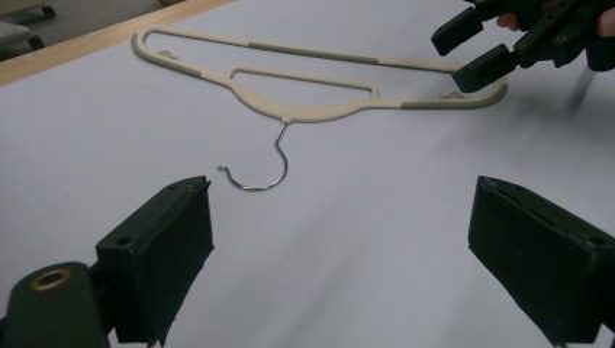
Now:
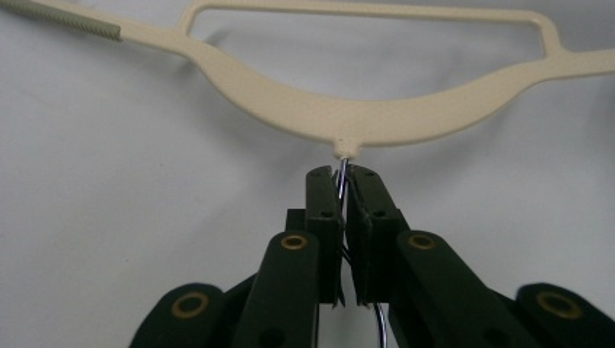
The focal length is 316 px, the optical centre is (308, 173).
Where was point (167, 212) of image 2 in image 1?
[221, 140]
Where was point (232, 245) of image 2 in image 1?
[248, 153]
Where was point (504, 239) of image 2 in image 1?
[379, 162]
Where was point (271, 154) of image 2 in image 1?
[271, 123]
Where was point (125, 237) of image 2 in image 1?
[202, 146]
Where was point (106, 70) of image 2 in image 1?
[201, 89]
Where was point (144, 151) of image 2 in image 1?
[214, 119]
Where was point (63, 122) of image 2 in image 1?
[180, 107]
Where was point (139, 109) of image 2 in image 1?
[214, 104]
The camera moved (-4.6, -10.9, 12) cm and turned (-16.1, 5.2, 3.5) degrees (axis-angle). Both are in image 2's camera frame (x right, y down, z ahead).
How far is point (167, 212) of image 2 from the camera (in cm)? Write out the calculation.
In image 1: (221, 140)
Lens distortion: small
Corrected for the turn = (221, 140) rotated by (16.1, -5.2, -3.5) degrees = (177, 49)
Disparity in y = 49 - 212 = -163 px
Pixels from centre = 49 - 173 = -124 px
Depth = (focal length * move down - pixels from centre * move ahead) / disparity = (316 * (-10.9) - (-124) * 12) / (-163) = (-3444.4 - (-1488)) / (-163) = -1956.4 / (-163) = 12.0 cm
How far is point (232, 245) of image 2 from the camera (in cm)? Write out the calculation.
In image 1: (248, 153)
Lens distortion: small
Corrected for the turn = (248, 153) rotated by (16.1, -5.2, -3.5) degrees = (209, 63)
Disparity in y = 63 - 245 = -182 px
Pixels from centre = 63 - 173 = -110 px
Depth = (focal length * move down - pixels from centre * move ahead) / disparity = (316 * (-10.9) - (-110) * 12) / (-182) = (-3444.4 - (-1320)) / (-182) = -2124.4 / (-182) = 11.7 cm
